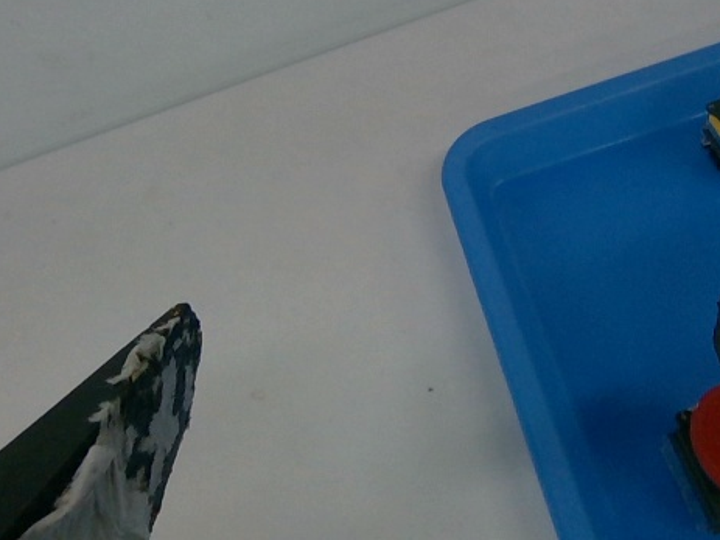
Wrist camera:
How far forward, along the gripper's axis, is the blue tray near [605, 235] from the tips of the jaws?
Approx. 19.6 cm.
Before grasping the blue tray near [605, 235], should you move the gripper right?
Yes.
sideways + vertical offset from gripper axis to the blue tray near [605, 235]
9.8 cm right, then 11.9 cm down.
